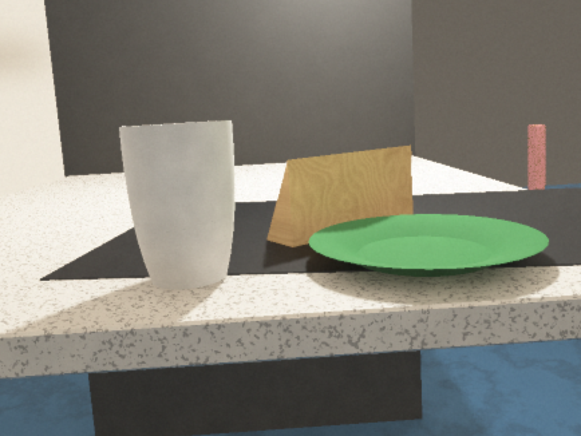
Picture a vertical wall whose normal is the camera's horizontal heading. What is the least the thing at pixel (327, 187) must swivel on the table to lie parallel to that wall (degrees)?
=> About 36°
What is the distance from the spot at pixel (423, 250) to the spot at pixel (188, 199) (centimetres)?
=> About 19.0 centimetres
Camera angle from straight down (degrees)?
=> About 79°
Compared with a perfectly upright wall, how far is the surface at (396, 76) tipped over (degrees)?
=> About 0°
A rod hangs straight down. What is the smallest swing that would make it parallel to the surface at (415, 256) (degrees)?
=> About 90°
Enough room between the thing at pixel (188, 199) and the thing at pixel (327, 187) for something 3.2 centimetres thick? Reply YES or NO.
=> YES
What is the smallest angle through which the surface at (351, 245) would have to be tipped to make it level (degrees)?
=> About 24°
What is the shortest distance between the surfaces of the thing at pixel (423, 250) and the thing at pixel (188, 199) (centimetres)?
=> About 5.9 centimetres
